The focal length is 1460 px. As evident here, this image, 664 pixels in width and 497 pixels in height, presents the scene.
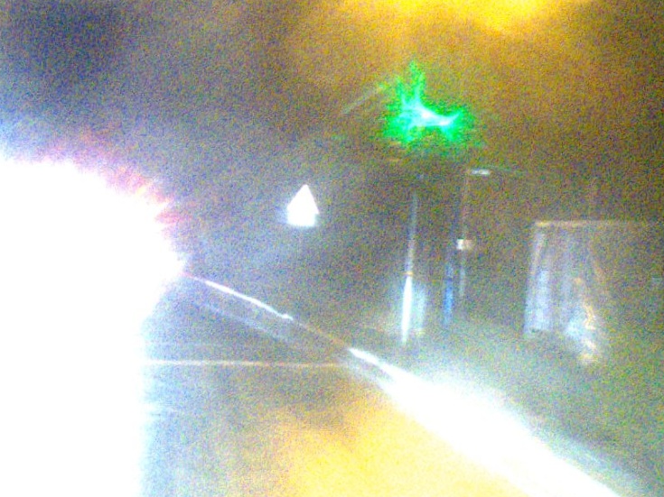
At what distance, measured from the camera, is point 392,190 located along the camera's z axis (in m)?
41.0

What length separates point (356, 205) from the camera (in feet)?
134

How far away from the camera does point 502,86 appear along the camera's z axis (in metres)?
35.4

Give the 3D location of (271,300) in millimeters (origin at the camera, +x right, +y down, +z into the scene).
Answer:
(-1695, 1395, 40943)

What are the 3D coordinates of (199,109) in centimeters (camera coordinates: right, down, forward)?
(-373, -372, 4085)

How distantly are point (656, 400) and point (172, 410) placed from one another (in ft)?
14.5

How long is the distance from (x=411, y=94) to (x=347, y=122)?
1.95 meters

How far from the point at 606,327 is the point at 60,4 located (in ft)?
50.4

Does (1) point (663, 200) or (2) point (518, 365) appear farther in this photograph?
(2) point (518, 365)

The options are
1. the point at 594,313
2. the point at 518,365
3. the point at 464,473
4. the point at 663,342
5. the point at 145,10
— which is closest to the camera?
the point at 464,473

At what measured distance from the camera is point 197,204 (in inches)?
1603

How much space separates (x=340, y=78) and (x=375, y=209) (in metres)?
3.63

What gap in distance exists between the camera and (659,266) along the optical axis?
1265cm

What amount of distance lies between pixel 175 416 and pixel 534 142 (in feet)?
65.8

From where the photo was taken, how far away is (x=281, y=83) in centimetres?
4071

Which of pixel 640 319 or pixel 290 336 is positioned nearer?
pixel 640 319

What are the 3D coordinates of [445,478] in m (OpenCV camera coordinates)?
(0.76, 1.47, 9.75)

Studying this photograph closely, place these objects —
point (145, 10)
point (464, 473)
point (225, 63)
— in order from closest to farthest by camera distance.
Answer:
point (464, 473) < point (145, 10) < point (225, 63)

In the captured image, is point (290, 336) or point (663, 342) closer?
point (663, 342)

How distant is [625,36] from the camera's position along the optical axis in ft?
99.6

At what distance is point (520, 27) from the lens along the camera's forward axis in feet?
117

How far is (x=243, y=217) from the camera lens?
41.0m

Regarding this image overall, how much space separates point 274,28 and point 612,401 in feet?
93.9
